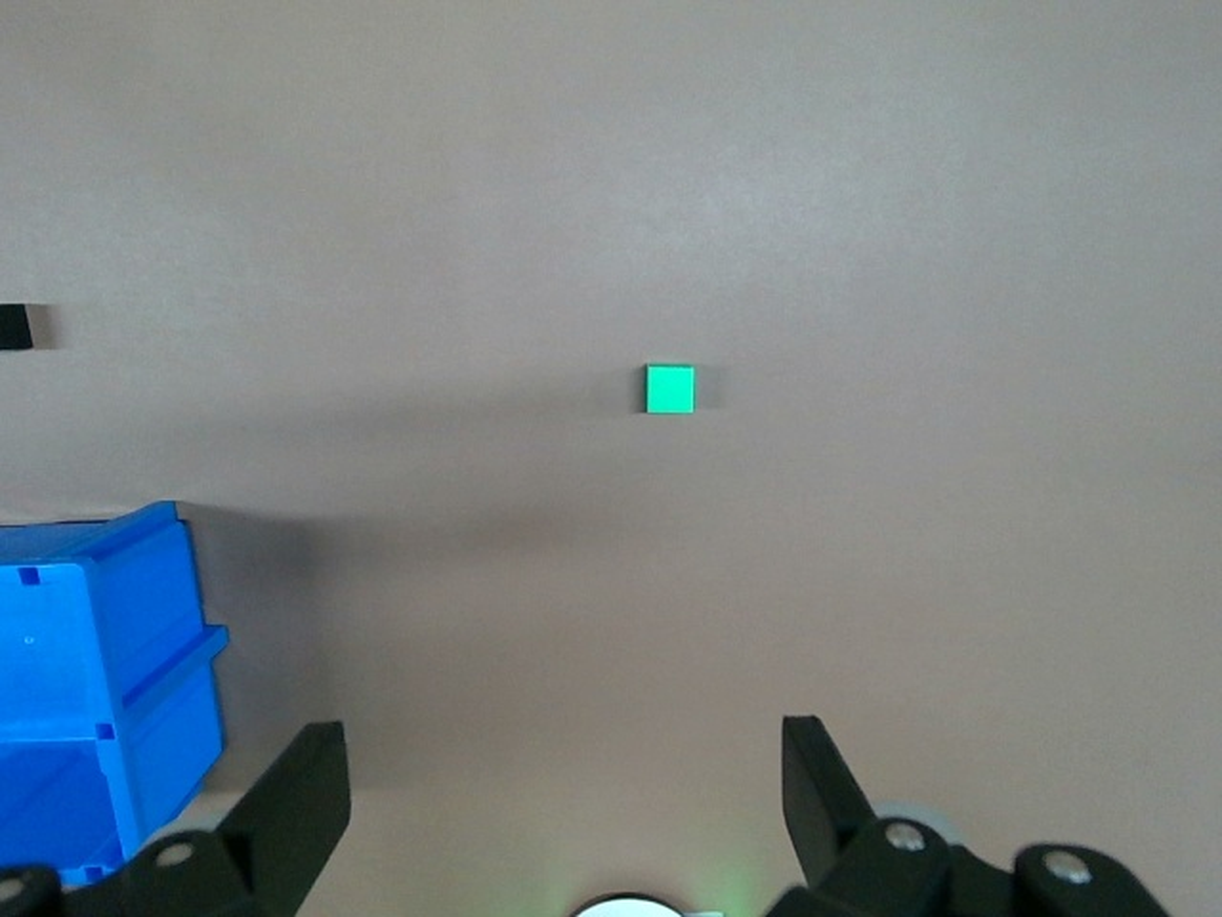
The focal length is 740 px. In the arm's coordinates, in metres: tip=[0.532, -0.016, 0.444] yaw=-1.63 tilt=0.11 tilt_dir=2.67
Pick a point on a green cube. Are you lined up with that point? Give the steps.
Green cube: pixel (669, 383)
Where the gripper would land: (620, 417)
Error right in the image ≈ 0.039 m
Error up in the image ≈ 0.031 m
Image right, in the arm's axes = (cos(yaw), sin(yaw)) = (cos(-1.63), sin(-1.63)) = (-0.059, -0.998)
Image up, in the arm's axes = (-sin(yaw), cos(yaw)) = (0.998, -0.059)
Move = error right * image right + error up * image up = 0.039 * (-0.059, -0.998) + 0.031 * (0.998, -0.059) = (0.029, -0.041) m
Target = tip + move = (0.532, -0.016) + (0.029, -0.041) = (0.561, -0.057) m
Length of the move = sqrt(0.029^2 + (-0.041)^2) = 0.050 m
Lined up (within 0.02 m)? 0.050 >= 0.02, so no
